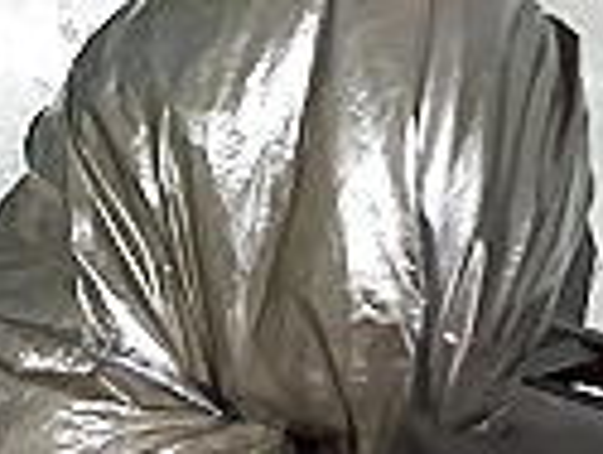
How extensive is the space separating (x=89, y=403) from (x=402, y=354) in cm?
9.1

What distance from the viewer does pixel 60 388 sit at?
0.408ft

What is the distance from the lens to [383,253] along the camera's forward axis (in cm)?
12.6

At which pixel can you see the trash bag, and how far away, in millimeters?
(262, 181), 131 millimeters

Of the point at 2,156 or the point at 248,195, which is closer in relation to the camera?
the point at 248,195

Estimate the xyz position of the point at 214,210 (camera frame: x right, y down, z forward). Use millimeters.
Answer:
(-26, -5, 131)

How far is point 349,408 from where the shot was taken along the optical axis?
0.13 metres

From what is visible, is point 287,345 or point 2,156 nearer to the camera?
point 287,345

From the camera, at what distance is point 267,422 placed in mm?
132

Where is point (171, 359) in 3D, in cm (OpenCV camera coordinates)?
(-4.0, 4.0, 13.1)

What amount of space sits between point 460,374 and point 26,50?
767mm

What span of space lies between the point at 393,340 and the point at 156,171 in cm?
8.7

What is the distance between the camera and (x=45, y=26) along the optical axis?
25.97 inches

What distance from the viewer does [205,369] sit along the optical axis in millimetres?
133

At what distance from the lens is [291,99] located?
0.432 ft

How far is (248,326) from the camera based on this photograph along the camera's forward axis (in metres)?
0.13

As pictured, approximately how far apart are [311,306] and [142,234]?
0.06 metres
